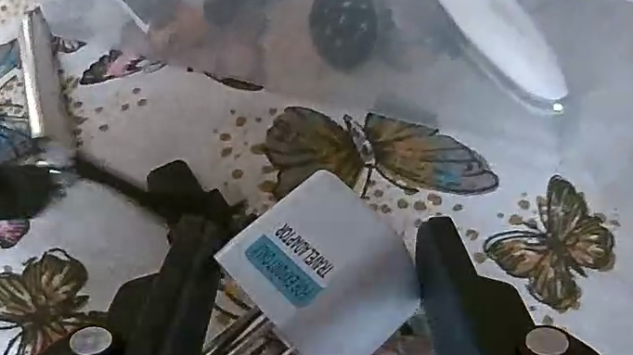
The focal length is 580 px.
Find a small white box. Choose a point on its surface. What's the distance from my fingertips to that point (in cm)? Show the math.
Where the fingertips would meet: at (318, 253), depth ≈ 12.9 cm
Small white box: at (330, 276), depth ≈ 10.1 cm
Forward = object depth − fingertip depth = 10.1 − 12.9 = -2.8 cm
Right of the fingertips ≈ 0.2 cm
Down from the fingertips ≈ -0.3 cm
Total distance = √(forward² + right² + down²) = √((-2.8)² + 0.2² + (-0.3)²) = 2.8 cm
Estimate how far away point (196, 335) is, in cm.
9.0
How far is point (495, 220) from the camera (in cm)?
16.6
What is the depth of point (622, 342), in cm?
13.2
